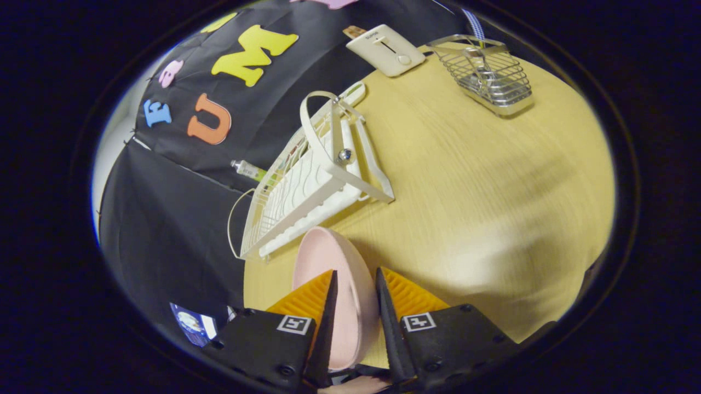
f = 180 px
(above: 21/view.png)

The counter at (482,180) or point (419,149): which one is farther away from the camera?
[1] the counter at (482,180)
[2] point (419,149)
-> 2
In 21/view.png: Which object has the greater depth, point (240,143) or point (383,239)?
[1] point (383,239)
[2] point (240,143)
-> 2
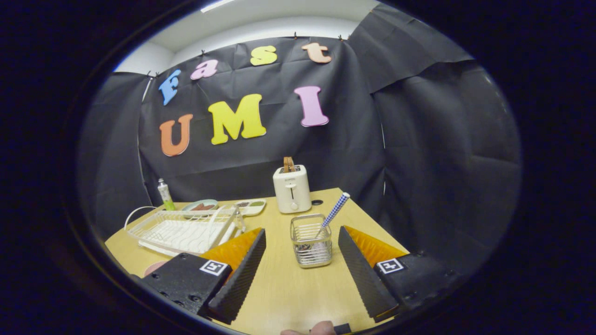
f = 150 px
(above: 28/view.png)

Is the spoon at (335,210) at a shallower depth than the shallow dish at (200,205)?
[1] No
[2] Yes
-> 2
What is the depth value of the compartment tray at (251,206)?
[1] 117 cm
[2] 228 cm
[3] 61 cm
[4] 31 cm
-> 3
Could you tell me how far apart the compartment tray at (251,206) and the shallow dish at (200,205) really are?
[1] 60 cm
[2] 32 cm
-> 2
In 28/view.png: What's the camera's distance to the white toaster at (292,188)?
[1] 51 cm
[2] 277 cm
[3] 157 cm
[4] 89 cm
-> 1
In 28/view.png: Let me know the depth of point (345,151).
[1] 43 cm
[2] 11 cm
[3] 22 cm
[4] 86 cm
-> 4
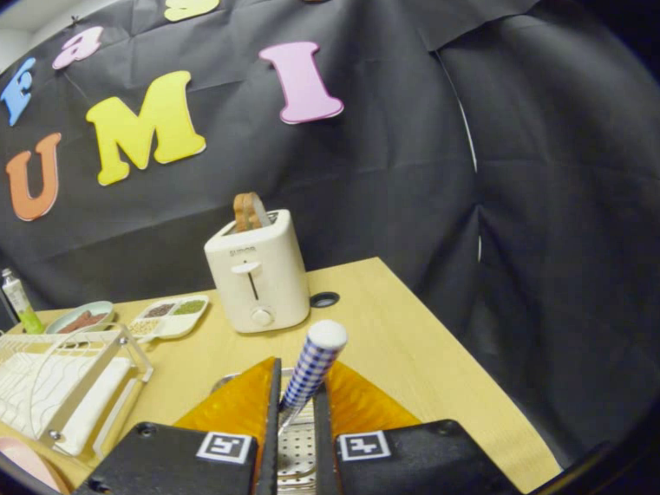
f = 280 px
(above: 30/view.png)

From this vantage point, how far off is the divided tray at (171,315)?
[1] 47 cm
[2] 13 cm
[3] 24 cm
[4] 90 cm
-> 1
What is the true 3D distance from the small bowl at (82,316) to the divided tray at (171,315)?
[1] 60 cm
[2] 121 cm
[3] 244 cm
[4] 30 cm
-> 4
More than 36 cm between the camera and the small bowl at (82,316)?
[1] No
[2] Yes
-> 2
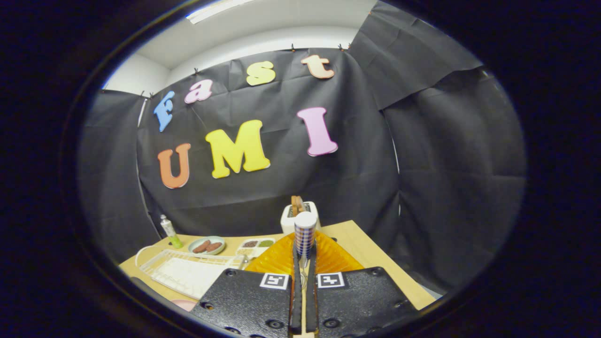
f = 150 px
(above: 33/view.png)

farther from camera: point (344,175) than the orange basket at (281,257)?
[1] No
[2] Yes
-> 2
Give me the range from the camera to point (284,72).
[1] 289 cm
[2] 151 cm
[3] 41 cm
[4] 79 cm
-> 4
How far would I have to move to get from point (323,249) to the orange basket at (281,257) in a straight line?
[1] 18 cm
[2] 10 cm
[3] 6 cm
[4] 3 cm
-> 4
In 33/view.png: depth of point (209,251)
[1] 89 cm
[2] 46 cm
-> 2
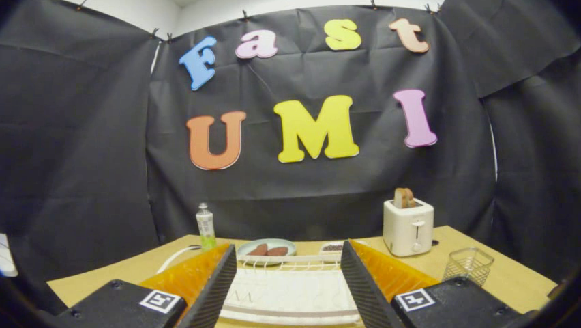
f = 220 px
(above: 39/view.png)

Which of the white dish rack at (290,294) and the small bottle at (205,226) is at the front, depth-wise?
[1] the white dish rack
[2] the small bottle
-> 1
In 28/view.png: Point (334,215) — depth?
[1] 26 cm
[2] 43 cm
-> 1
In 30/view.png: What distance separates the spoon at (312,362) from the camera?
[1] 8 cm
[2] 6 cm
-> 1
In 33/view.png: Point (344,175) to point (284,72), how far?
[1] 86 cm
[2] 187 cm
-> 1
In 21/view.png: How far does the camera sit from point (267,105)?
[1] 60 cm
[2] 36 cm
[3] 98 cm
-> 1
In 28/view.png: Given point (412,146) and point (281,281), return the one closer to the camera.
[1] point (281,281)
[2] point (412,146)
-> 1
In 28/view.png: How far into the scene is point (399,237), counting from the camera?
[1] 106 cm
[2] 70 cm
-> 2
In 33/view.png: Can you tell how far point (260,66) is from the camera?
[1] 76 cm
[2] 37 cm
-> 1
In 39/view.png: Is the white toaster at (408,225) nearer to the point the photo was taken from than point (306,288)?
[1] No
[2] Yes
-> 1
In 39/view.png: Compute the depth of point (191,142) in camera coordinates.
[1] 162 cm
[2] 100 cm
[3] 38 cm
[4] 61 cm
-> 2
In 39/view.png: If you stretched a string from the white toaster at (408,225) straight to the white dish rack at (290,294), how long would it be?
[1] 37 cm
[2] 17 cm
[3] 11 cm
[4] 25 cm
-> 1
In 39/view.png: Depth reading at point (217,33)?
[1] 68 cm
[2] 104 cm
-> 2
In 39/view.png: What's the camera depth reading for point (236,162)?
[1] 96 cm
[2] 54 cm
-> 1
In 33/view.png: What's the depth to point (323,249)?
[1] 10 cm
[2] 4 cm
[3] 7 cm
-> 1
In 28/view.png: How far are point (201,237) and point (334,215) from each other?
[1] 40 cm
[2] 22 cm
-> 1
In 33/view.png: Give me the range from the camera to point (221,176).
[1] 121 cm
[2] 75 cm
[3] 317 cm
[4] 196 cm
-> 2
